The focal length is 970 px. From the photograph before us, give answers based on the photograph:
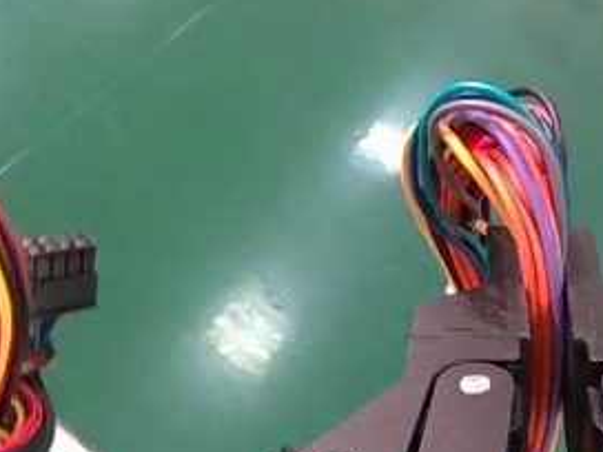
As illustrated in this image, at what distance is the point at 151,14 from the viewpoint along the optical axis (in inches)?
77.71

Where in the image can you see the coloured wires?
[544,271]

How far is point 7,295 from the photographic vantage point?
232mm

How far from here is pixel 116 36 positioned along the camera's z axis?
1.888 metres

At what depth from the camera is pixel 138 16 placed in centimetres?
194.9
